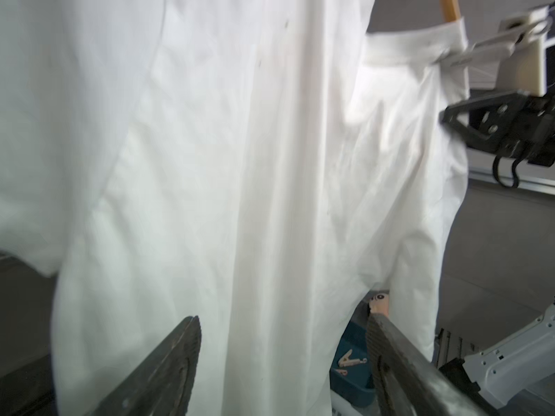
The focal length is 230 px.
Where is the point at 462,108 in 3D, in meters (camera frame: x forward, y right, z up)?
(0.254, 0.210, 0.106)

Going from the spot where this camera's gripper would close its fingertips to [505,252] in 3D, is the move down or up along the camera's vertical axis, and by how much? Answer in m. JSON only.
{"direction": "down", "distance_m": 0.065}

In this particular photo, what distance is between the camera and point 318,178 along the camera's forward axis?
19.4cm

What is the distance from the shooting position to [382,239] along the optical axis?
28.2 cm

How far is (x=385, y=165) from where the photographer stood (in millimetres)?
244

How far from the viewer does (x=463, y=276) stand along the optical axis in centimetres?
68.8

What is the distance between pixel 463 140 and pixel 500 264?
56.1 centimetres

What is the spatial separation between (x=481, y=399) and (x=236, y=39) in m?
0.624

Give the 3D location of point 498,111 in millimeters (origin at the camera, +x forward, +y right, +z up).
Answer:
(253, 251, 103)

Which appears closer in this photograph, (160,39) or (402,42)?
(160,39)

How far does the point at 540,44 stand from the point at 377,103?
0.565 feet

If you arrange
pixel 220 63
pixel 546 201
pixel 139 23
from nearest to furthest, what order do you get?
1. pixel 139 23
2. pixel 220 63
3. pixel 546 201

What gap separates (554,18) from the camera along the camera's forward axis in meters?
0.216

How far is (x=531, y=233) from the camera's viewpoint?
57.0cm

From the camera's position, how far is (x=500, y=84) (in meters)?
0.257

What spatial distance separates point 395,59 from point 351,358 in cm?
63.0

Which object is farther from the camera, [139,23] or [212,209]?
[212,209]

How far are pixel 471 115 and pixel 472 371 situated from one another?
0.431 meters

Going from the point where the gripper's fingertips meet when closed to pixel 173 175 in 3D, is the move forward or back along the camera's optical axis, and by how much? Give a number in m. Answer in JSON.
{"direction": "forward", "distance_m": 0.034}

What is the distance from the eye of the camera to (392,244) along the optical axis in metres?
0.288

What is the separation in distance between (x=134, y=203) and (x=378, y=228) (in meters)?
0.245

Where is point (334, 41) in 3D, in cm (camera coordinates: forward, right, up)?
(19.1, 4.8, 13.2)

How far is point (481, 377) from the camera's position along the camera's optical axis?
41.2 centimetres

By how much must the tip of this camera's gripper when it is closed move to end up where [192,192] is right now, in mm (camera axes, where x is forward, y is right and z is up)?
(45, -54, 56)

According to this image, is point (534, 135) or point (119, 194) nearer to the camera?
point (119, 194)

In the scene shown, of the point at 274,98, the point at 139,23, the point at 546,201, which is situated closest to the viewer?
the point at 139,23

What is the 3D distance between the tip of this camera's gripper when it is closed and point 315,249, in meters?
0.113
